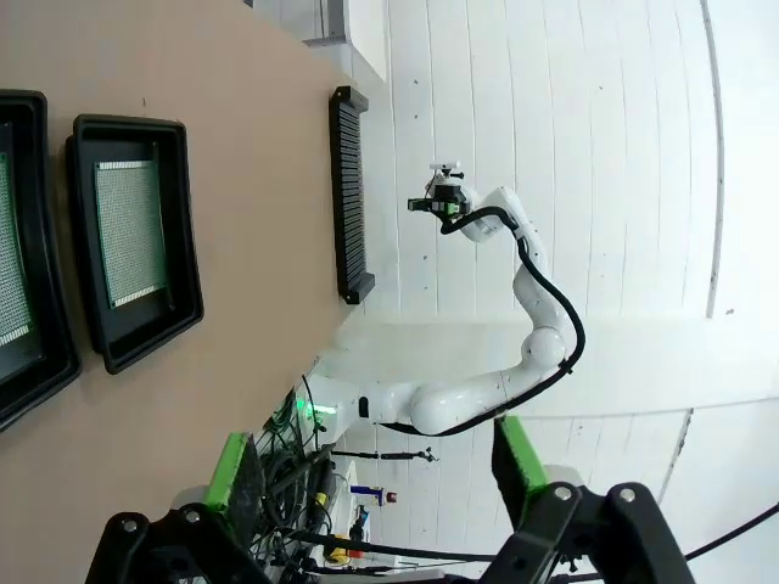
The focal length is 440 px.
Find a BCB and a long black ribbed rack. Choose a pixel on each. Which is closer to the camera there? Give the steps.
BCB: pixel (127, 232), depth ~ 32.8 cm
Long black ribbed rack: pixel (351, 195), depth ~ 99.0 cm
Depths: 32.8 < 99.0
Answer: BCB
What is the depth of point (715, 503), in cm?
233.1
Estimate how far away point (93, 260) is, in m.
0.265
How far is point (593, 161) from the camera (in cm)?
195.2
